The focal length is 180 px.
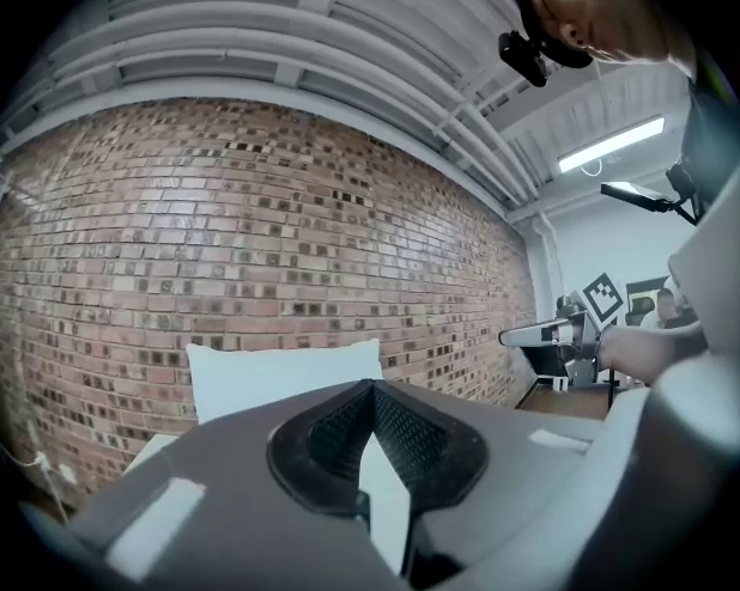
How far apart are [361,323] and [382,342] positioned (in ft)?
0.458

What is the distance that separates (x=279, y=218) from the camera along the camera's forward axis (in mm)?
641

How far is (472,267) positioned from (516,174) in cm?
130.6

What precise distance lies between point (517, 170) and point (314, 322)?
2.262 m

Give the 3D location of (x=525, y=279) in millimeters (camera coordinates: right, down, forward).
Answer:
(2160, -224, 2064)

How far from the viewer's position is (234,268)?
54.2cm

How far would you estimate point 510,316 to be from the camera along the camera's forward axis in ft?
5.247

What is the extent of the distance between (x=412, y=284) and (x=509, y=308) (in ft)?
4.615

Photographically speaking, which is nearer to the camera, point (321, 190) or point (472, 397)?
point (321, 190)

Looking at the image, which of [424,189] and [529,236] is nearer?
[424,189]

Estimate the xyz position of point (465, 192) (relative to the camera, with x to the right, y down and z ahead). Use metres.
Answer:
(0.907, -0.988, 1.468)

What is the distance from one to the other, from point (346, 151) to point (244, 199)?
0.624m

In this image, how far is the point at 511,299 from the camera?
1.665 m

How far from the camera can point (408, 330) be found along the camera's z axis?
88.2cm

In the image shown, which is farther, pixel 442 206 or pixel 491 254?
pixel 491 254

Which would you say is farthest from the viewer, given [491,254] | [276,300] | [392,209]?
[491,254]

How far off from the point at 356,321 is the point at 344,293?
0.126 metres

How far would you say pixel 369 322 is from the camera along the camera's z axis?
77.8 centimetres

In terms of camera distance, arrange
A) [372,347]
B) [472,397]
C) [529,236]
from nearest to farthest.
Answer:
[372,347] < [472,397] < [529,236]

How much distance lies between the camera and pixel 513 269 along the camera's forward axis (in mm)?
1815

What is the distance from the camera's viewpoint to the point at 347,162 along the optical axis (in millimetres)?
843

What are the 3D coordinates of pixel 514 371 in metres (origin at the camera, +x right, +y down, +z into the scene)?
(1.546, 0.818, 1.553)

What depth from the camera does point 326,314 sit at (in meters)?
0.690
